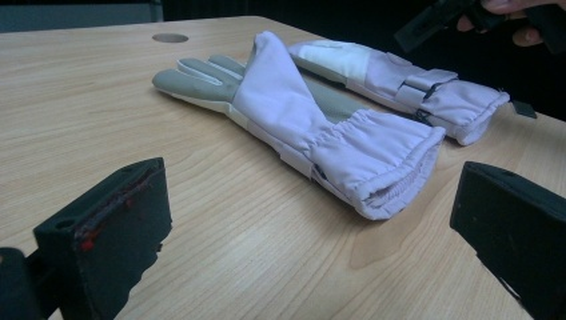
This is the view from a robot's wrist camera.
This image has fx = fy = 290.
For this image, determine the depth of the gathered elastic cuff seen at (383, 156).
(1) 0.178 m (2) 0.090 m
=> 1
Please report the distance between the lens and the spot at (135, 155).
(1) 0.198 m (2) 0.301 m
=> 1
How far does the spot at (68, 135) lie from the point of view of this shot?
(1) 0.206 m (2) 0.454 m (3) 0.997 m (4) 0.094 m
=> 1
how far away is the gathered elastic cuff seen at (383, 156) from the spot at (325, 230)
(1) 0.058 m (2) 0.018 m (3) 0.032 m (4) 0.105 m
=> 1
How far is the spot at (132, 156) from where the picture was taken?
(1) 0.408 m (2) 0.283 m (3) 0.197 m
=> 3
